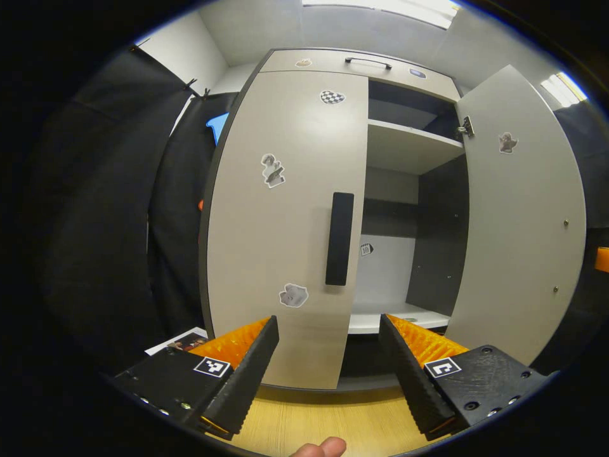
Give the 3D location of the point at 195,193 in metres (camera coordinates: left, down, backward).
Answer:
(0.704, -0.250, -1.135)

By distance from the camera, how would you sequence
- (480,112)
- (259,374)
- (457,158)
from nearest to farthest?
(259,374) < (480,112) < (457,158)

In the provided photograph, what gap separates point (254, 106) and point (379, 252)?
22.23 inches

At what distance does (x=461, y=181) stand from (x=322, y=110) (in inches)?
13.92

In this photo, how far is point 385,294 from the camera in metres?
0.60

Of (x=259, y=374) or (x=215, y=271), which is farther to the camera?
(x=215, y=271)

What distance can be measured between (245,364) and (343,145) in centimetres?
33.3

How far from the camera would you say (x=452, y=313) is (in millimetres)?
323

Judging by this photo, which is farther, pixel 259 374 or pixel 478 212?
pixel 478 212

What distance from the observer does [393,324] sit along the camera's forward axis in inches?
4.69

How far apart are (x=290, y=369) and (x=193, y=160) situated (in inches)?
55.81

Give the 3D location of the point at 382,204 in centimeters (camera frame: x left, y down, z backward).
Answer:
(-23.9, -8.5, -58.5)

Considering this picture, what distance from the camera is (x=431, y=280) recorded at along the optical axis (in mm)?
455

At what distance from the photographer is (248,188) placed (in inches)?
12.35

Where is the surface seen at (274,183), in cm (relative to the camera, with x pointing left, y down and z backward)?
(4.9, -8.0, -31.1)

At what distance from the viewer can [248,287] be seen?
1.030ft

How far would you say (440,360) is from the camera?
6.0 cm

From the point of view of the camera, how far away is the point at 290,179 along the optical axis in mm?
308

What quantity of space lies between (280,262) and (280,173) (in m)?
0.16

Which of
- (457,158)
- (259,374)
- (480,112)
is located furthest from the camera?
(457,158)

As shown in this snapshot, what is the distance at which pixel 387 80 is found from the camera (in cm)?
31.0

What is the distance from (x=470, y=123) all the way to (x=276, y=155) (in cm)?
42.2

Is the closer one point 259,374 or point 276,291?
point 259,374
